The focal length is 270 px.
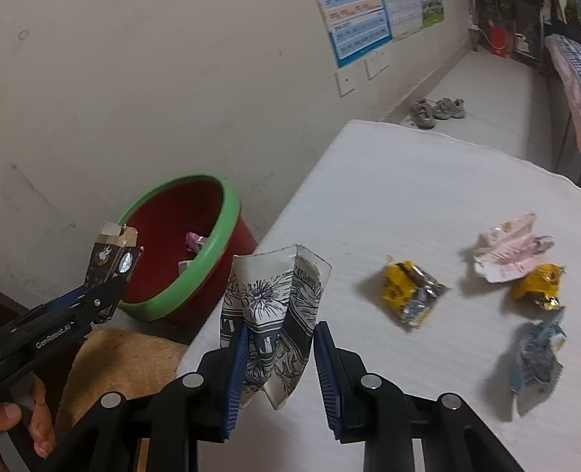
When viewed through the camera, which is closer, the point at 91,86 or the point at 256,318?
the point at 256,318

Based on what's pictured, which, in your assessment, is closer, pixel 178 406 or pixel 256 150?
pixel 178 406

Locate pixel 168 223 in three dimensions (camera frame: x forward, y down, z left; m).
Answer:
(0.471, -0.027, 0.225)

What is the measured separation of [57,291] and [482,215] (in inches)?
28.72

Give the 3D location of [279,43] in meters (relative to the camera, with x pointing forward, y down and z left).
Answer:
(0.542, -0.471, 0.022)

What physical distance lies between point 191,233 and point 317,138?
49.1 cm

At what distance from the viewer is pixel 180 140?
500 millimetres

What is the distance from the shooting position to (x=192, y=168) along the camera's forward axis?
55.1 centimetres

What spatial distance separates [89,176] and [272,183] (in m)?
0.472

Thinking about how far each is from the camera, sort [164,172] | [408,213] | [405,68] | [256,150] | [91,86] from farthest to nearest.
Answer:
[405,68] > [256,150] > [164,172] > [91,86] > [408,213]

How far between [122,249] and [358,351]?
21.6 centimetres

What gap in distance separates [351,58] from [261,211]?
578mm

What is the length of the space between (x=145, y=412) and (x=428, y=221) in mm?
293

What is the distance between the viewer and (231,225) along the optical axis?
311 millimetres

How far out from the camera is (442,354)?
0.191 metres

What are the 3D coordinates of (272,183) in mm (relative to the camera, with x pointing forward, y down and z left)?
(742, -145, 49)

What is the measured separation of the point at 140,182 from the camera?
0.477 metres

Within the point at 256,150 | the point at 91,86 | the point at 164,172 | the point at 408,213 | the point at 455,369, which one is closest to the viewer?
the point at 455,369

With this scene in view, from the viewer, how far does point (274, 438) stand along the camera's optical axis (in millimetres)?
187

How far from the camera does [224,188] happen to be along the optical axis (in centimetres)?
35.0

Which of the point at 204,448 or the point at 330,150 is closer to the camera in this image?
the point at 204,448

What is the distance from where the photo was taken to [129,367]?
8.03 inches

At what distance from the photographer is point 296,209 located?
0.334m
